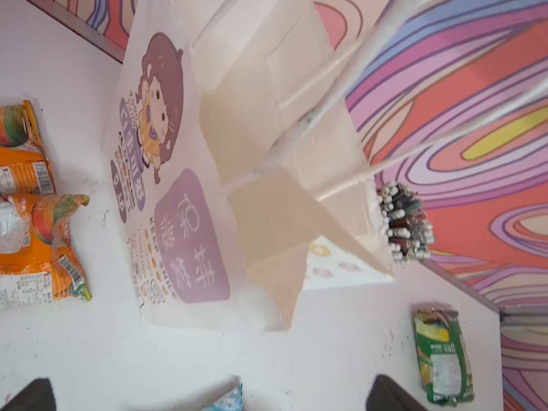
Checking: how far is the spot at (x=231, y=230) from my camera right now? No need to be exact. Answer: The depth is 15 cm.
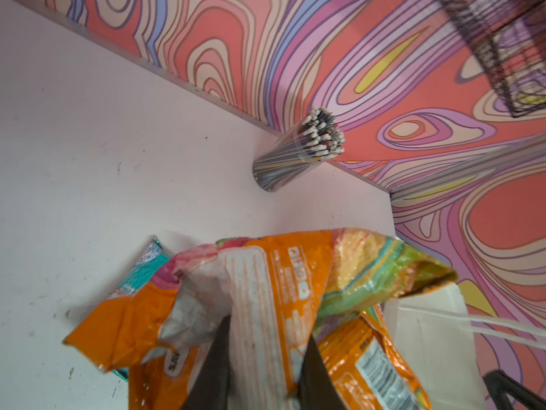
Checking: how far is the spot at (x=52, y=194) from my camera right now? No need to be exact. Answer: The depth is 29 cm.
